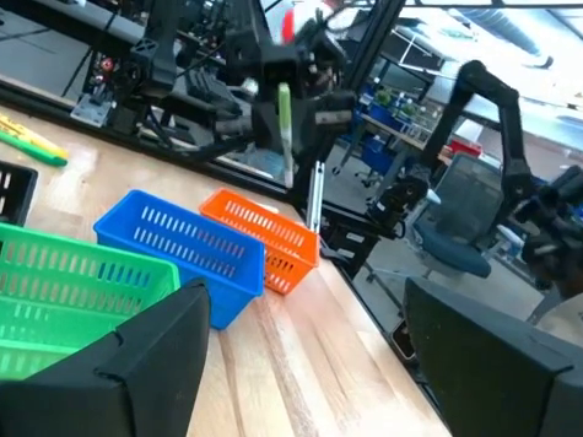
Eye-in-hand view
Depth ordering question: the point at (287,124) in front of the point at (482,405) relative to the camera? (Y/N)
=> N
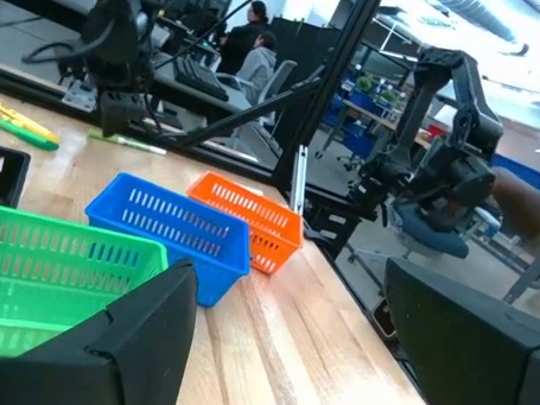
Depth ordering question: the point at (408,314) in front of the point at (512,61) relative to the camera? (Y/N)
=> Y
